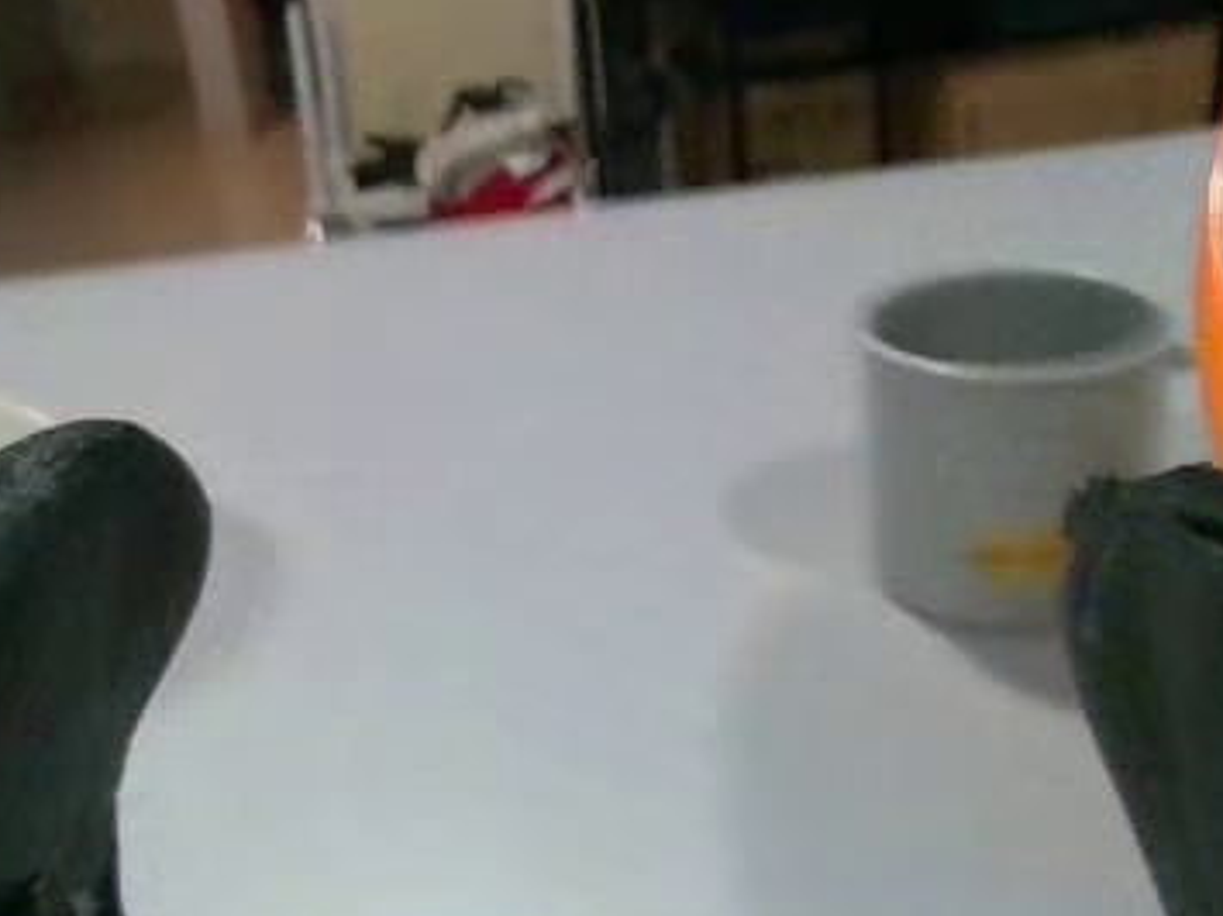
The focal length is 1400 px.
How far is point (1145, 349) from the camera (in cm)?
34.0
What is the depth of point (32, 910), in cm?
7.2
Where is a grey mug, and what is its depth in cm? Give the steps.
Pixel: (997, 445)
Endpoints: (866, 449), (1162, 449)
Size in the image = 1162 - 866 = 296 px
Physical size ≈ 7.3 cm
Depth = focal length · physical size / size in the image = 1400 · 7.3 / 296 = 34.5 cm
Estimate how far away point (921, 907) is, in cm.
28.8
